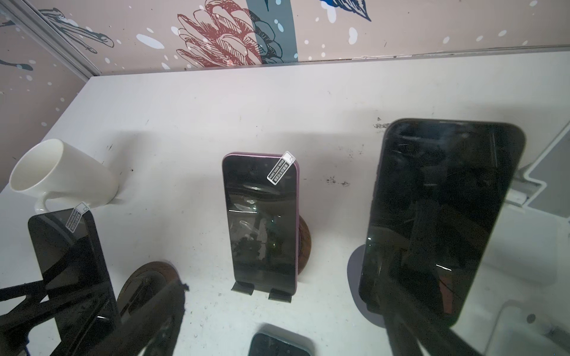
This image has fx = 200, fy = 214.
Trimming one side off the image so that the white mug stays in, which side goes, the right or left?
Right.
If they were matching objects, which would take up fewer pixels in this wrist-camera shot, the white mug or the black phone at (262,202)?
The white mug.
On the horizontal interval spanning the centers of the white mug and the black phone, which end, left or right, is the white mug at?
Left.
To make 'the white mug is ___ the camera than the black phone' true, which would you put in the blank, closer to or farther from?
Farther from.
